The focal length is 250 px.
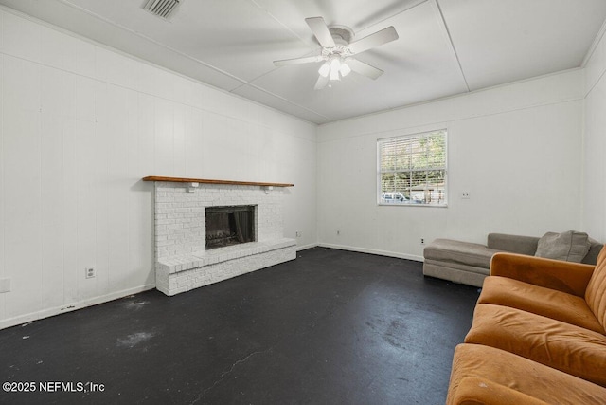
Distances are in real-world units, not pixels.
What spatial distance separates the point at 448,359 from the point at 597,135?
2.96 meters

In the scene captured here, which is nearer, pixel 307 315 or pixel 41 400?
pixel 41 400

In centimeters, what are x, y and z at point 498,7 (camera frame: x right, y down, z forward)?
(170, -170, 216)

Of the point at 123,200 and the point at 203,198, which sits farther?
the point at 203,198

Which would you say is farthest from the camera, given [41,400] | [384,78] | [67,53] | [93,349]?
[384,78]

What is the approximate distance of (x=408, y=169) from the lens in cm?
461

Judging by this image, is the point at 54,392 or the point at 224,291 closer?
the point at 54,392

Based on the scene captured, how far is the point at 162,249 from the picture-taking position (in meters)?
3.17

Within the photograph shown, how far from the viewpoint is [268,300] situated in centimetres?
283

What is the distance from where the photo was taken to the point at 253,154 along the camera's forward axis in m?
4.45

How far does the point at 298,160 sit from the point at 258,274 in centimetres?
263

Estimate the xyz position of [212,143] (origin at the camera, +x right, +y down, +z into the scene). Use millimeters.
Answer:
(-1396, -906, 3826)

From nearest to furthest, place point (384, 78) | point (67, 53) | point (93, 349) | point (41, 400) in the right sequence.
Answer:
point (41, 400)
point (93, 349)
point (67, 53)
point (384, 78)

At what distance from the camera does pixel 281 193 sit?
15.8 feet

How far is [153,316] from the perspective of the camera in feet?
8.00

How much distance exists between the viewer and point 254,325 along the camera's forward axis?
2.28 metres

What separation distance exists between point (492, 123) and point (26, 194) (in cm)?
575

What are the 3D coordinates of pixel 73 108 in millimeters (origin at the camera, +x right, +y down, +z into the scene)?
(-2382, -972, 2570)

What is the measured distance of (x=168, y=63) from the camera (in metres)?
3.13

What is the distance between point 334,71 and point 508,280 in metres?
2.56

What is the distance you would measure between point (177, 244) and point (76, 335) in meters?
1.37

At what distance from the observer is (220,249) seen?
3734 millimetres

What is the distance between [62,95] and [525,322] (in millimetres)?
4248
